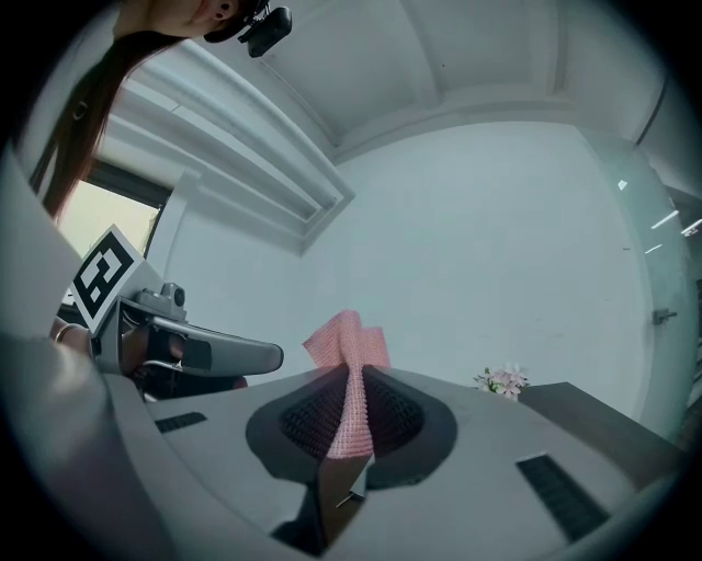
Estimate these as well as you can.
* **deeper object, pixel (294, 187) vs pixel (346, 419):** Pixel (294, 187)
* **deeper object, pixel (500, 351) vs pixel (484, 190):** Pixel (484, 190)
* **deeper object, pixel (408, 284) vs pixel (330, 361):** Pixel (408, 284)
